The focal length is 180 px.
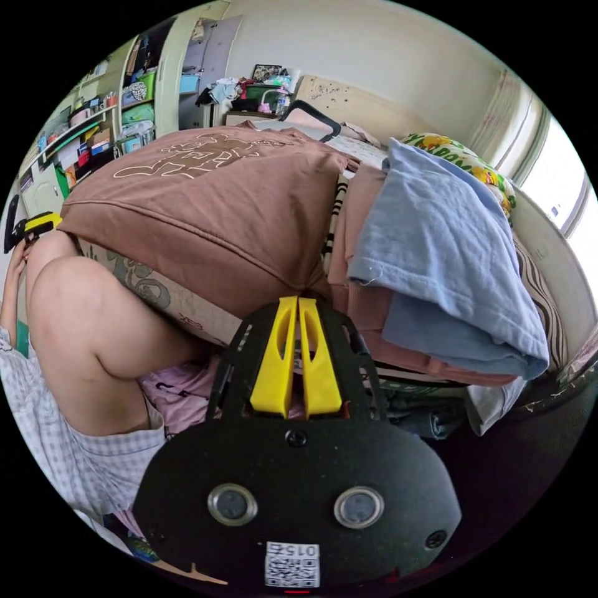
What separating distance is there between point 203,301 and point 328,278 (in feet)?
0.54

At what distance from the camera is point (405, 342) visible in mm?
160

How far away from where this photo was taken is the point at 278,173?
269 millimetres

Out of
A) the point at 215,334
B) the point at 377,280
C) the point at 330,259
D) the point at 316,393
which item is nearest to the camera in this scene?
the point at 316,393

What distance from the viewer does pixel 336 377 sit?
2.69 inches

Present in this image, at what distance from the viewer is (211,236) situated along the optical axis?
0.17m

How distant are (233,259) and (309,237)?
103mm

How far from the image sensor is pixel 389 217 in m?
0.16

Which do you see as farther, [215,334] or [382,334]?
[215,334]

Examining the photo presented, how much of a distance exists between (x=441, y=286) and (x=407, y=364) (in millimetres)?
113

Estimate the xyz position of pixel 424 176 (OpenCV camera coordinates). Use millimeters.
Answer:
(172, -170, 165)

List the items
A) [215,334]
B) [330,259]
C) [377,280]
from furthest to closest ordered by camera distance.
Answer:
1. [215,334]
2. [330,259]
3. [377,280]

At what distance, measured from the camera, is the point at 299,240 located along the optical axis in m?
0.22

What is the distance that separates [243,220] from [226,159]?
0.22 meters

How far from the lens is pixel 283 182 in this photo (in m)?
0.26

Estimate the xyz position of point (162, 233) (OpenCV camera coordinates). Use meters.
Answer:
(-0.159, -0.081, 0.164)

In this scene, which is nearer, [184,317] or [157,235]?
[157,235]

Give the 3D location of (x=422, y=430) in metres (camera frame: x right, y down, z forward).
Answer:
(0.233, 0.238, 0.225)

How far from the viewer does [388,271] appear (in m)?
0.14

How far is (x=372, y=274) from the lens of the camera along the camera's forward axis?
0.461 feet

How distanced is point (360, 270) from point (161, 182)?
30.9 centimetres

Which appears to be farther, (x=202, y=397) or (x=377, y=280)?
(x=202, y=397)

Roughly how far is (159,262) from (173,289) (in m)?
0.05
